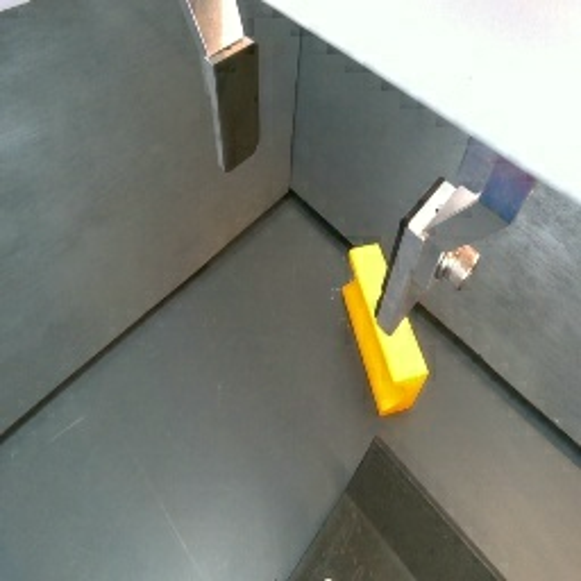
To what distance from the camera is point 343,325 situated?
334 millimetres

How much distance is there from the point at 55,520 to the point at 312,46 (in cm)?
41.5

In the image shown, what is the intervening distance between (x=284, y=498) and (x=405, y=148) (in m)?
0.26

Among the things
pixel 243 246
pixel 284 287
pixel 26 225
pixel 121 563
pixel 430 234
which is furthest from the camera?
pixel 243 246

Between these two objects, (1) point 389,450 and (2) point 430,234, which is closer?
(2) point 430,234

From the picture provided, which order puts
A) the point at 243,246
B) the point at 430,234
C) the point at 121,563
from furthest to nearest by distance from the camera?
1. the point at 243,246
2. the point at 121,563
3. the point at 430,234

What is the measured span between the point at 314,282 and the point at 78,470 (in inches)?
9.28

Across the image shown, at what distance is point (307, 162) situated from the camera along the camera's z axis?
0.40 meters

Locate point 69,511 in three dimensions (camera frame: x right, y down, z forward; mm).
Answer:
(-157, 120, 257)

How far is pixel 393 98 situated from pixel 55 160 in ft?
1.02

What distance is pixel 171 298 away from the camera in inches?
13.65

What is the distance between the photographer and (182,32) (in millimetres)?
339

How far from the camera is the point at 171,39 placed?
1.093ft

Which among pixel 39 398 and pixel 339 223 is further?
pixel 339 223

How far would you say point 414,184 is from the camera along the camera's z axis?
0.34 m

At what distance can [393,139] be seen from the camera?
35.1 cm

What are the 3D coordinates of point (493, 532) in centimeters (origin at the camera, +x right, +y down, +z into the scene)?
(15.1, 12.9, 25.3)

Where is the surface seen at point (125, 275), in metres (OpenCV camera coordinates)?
(-0.142, -0.012, 0.318)

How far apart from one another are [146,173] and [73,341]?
0.417 ft

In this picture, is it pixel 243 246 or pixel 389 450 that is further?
pixel 243 246

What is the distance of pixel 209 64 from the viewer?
118mm

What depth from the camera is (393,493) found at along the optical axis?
0.788 feet

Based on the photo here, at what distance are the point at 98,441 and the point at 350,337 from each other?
0.22 metres
